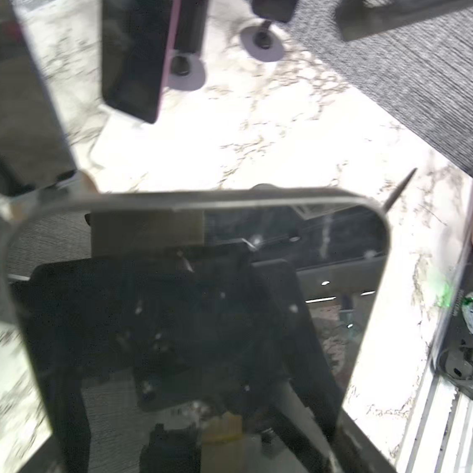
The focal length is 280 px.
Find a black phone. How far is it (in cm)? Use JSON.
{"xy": [139, 16], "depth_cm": 26.2}
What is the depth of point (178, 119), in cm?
39.5
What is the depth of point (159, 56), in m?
0.282
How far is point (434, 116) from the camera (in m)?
0.521
